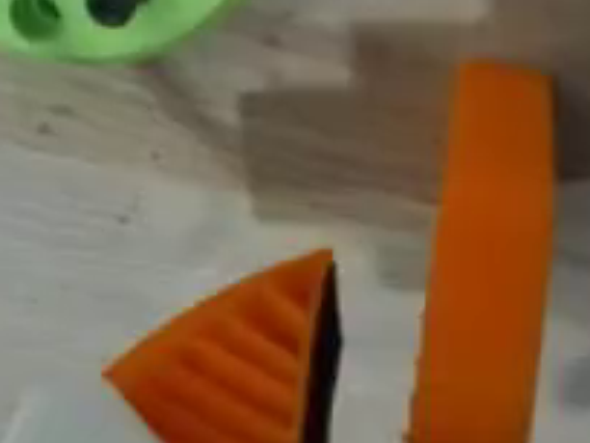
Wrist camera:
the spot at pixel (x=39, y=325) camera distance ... 27.7 cm
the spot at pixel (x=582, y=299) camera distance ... 24.3 cm
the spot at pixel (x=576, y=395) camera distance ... 25.9 cm
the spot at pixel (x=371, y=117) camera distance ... 22.7 cm
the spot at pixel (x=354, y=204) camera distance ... 24.0 cm
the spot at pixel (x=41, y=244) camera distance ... 26.3 cm
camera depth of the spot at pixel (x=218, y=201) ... 24.7 cm
